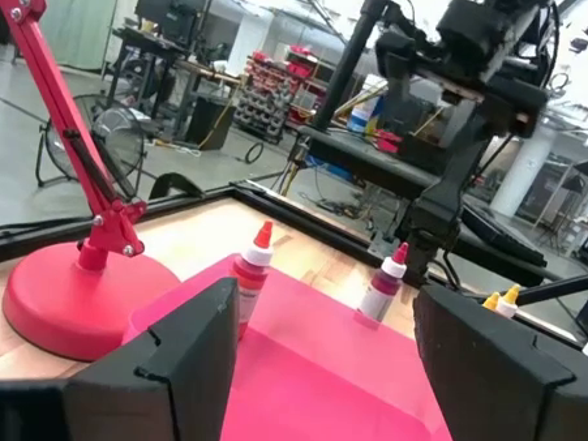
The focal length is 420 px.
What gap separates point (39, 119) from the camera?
323.9 cm

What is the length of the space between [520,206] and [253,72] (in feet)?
9.686

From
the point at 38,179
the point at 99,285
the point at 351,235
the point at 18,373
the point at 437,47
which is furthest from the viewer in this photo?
the point at 38,179

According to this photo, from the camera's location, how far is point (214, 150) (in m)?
3.967

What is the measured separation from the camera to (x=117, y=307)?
361mm

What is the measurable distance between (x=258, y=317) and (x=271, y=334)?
2.2 cm

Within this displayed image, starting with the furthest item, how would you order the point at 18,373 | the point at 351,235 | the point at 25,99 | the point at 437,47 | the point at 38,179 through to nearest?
the point at 25,99 → the point at 38,179 → the point at 351,235 → the point at 437,47 → the point at 18,373

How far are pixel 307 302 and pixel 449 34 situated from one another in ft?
0.995

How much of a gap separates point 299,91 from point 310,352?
3.854 meters

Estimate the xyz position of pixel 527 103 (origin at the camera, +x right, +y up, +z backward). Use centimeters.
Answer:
(23.4, 11.7, -42.2)

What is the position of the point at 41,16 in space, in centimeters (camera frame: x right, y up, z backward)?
(-21.3, 17.2, -35.4)

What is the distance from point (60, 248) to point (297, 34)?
14.071ft

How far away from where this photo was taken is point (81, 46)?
13.118ft

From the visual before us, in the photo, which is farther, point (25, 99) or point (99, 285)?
point (25, 99)

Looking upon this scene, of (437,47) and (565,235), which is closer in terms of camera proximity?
(437,47)

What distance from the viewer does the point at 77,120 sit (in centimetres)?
35.7

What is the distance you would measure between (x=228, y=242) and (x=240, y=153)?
3603 mm

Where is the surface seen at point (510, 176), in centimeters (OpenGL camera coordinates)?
(212.8, 43.0, -414.2)

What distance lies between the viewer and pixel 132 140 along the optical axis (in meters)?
2.877

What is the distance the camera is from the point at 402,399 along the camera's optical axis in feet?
1.340

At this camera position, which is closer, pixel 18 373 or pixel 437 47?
pixel 18 373

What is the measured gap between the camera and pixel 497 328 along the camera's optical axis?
0.078 meters

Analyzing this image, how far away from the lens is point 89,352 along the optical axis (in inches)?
12.74
